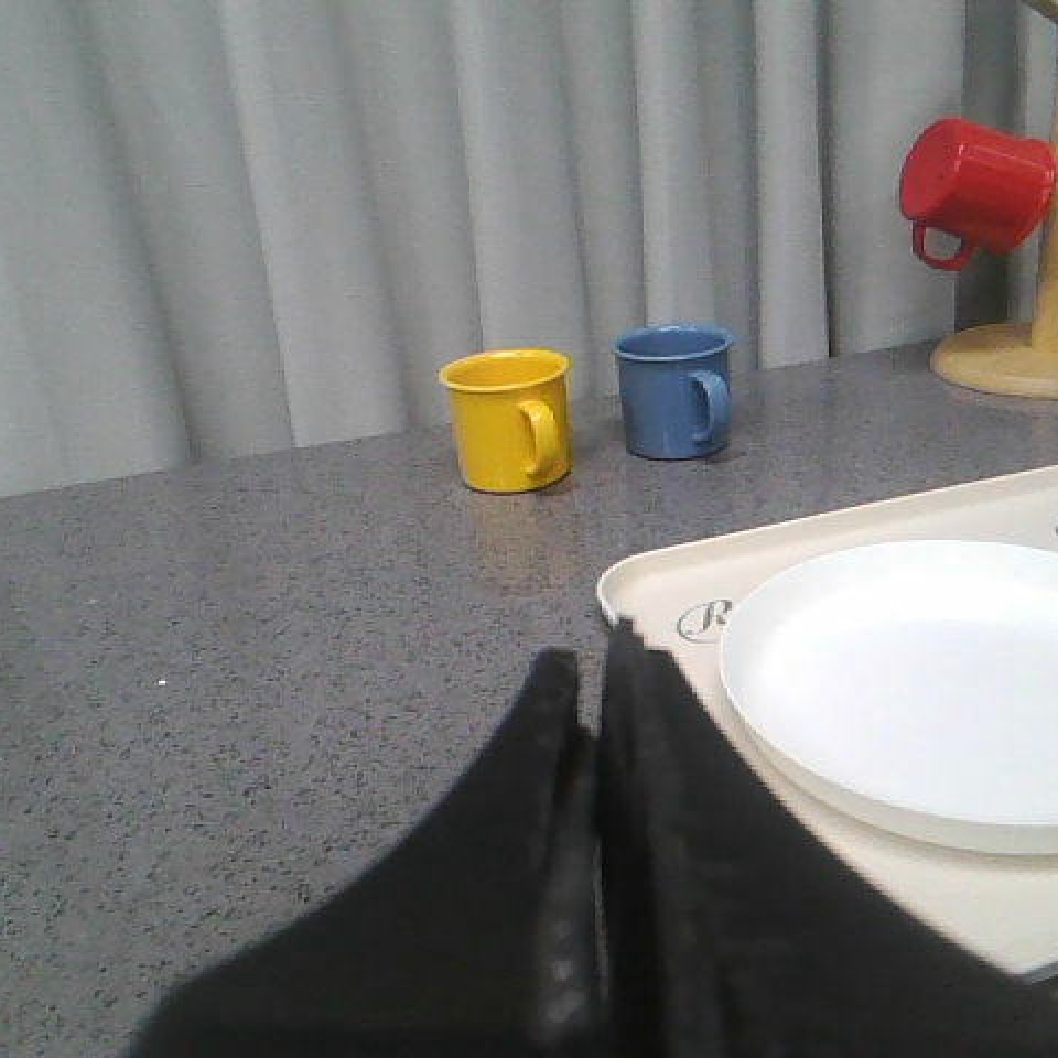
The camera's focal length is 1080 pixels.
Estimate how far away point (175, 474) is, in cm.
71.5
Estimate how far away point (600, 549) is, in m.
0.555
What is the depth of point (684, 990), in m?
0.068
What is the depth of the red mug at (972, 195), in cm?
67.0
